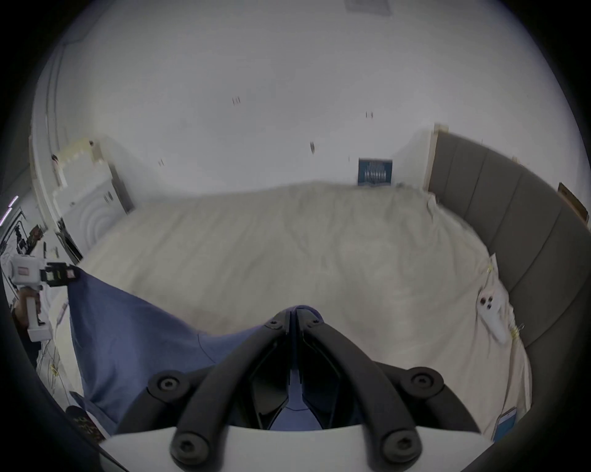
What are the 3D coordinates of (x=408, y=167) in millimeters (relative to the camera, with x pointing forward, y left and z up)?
(733, -578, 358)

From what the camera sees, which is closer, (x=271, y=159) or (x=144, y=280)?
(x=144, y=280)

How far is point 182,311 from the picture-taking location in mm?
336

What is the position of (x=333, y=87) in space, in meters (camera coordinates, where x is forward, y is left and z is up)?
(0.572, -0.163, 0.653)

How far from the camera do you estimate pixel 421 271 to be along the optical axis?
0.338m

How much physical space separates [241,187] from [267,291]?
2.402 feet

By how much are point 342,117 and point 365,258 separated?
25.44 inches

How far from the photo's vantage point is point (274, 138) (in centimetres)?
75.4

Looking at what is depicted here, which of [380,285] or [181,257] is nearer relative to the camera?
[380,285]

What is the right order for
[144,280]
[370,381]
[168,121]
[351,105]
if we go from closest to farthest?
1. [370,381]
2. [144,280]
3. [351,105]
4. [168,121]

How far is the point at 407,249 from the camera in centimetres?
40.2

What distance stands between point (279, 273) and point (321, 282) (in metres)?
0.101

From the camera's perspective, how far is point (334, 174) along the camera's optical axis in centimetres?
83.2

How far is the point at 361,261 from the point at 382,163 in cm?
61.4

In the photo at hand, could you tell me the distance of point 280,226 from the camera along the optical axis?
0.562 meters

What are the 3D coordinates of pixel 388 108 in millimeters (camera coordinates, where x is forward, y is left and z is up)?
(583, -421, 587)

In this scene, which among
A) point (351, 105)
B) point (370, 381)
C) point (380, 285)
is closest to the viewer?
point (370, 381)

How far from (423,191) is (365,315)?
0.664 metres

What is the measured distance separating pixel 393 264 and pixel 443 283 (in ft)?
0.444

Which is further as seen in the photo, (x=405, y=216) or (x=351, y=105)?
(x=351, y=105)

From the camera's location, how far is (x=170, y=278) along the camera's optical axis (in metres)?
0.421

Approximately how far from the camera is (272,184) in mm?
903

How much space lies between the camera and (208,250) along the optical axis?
507mm
